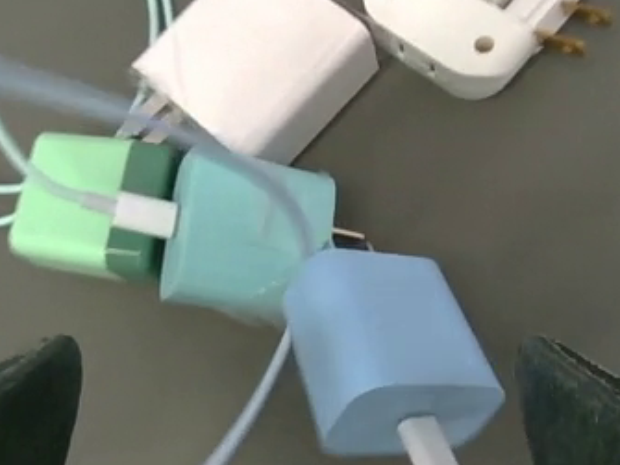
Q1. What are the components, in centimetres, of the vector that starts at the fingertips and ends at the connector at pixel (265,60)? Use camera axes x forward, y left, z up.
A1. (6.8, 1.1, 7.8)

